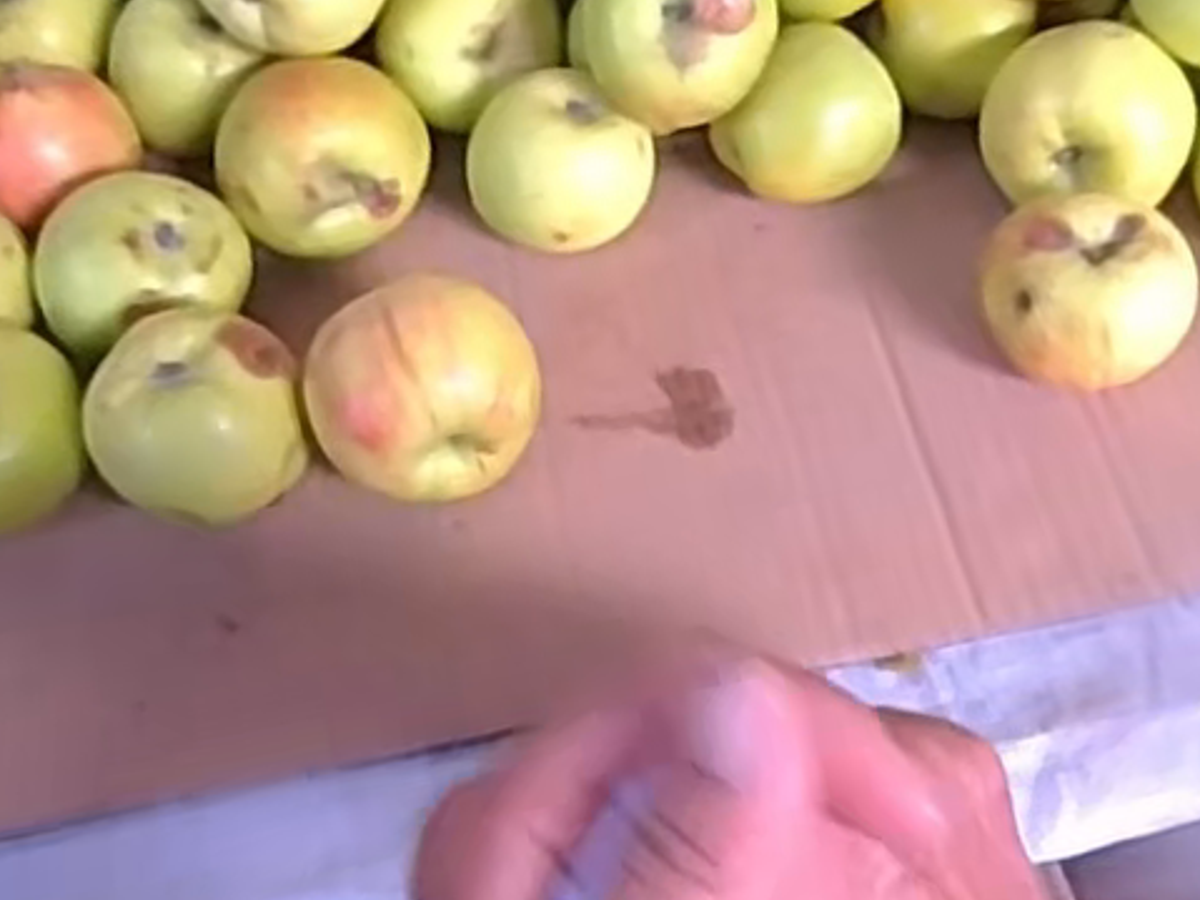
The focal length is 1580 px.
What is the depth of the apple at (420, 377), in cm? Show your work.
Endpoints: (300, 386), (542, 386)
Physical size ~ 7.0 cm
Size in the image = 542 - 300 = 242 px
Distance from the camera = focal length * physical size / size in the image = 1580 * 7.0 / 242 = 45.7 cm
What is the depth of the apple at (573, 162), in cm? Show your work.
Endpoints: (465, 162), (657, 162)
Physical size ~ 6.3 cm
Size in the image = 657 - 465 = 192 px
Distance from the camera = focal length * physical size / size in the image = 1580 * 6.3 / 192 = 51.8 cm
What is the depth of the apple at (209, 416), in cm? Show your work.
Endpoints: (80, 415), (303, 415)
Physical size ~ 6.4 cm
Size in the image = 303 - 80 = 223 px
Distance from the camera = focal length * physical size / size in the image = 1580 * 6.4 / 223 = 45.3 cm
